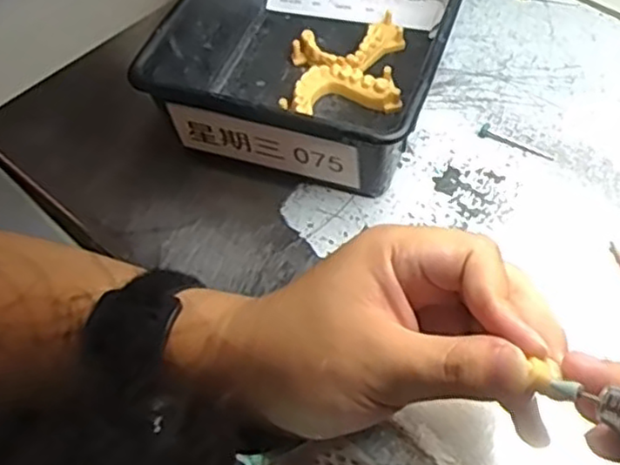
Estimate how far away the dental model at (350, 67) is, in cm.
46.9
